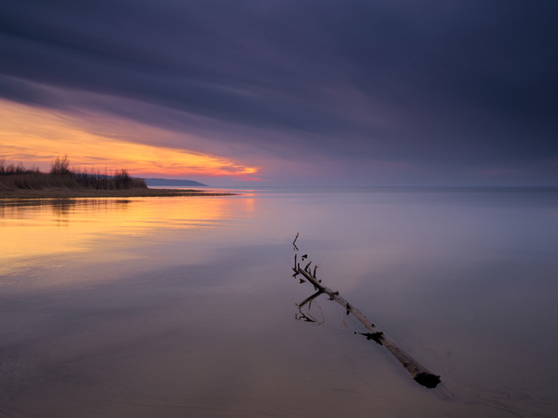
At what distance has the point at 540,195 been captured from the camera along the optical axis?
73.2 metres

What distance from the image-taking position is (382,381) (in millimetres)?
3799

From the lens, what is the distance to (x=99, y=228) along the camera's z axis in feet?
52.5

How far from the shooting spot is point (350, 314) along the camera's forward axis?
581 cm

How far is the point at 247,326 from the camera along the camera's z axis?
17.0ft

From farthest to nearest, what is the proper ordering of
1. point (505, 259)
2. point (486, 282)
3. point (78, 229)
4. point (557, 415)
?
point (78, 229)
point (505, 259)
point (486, 282)
point (557, 415)

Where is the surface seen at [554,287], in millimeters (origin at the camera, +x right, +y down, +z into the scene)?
(6158, 1773, 7802)

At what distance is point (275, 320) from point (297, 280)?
2.61 metres

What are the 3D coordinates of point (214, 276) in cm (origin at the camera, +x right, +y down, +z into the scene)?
(-156, 164, 818)

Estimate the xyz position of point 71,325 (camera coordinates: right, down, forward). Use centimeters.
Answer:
(-306, 172, 494)

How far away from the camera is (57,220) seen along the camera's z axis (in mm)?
18312

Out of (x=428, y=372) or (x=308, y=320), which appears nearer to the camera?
(x=428, y=372)

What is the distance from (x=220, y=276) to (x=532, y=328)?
606 centimetres

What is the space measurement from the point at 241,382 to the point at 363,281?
198 inches

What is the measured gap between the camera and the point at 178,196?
2312 inches

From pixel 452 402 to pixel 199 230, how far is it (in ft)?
47.0

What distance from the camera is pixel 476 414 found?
332 cm

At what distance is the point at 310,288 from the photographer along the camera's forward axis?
7.40 m

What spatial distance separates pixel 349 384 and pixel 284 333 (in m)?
1.45

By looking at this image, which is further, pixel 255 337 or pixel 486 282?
pixel 486 282

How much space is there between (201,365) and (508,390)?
11.1 ft

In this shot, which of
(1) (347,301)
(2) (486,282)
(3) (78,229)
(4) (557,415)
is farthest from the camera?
(3) (78,229)

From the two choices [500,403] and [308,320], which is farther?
[308,320]
